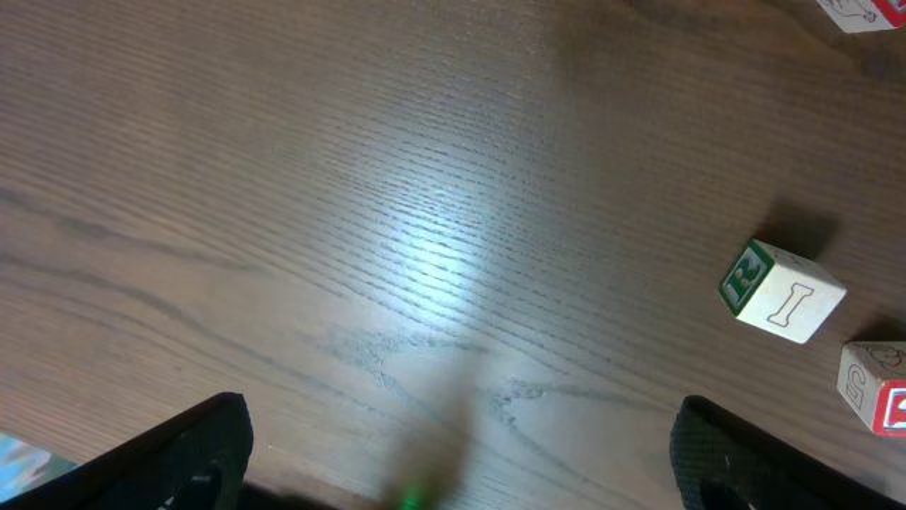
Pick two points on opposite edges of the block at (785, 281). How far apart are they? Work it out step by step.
Physical size ≈ 3.4 cm
Edges: (766, 329), (796, 255)
Size in the image = √((796 - 766)² + (329 - 255)²) = 80 px
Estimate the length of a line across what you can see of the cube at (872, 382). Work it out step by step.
Physical size ≈ 4.0 cm
Edges: (872, 342), (872, 431)
Size in the image = 431 - 342 = 89 px
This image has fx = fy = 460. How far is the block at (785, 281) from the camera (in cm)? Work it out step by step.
Distance = focal length · physical size / size in the image = 460 · 3.4 / 80 = 19.6 cm
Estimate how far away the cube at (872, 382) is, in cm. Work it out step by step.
Distance = focal length · physical size / size in the image = 460 · 4.0 / 89 = 20.7 cm
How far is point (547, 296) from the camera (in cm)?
24.6
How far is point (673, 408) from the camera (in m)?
0.256
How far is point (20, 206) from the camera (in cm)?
30.3
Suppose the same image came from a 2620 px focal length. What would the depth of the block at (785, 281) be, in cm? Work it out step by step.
Distance = focal length · physical size / size in the image = 2620 · 3.4 / 80 = 111.3 cm
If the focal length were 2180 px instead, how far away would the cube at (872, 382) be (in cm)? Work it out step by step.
Distance = focal length · physical size / size in the image = 2180 · 4.0 / 89 = 98.0 cm
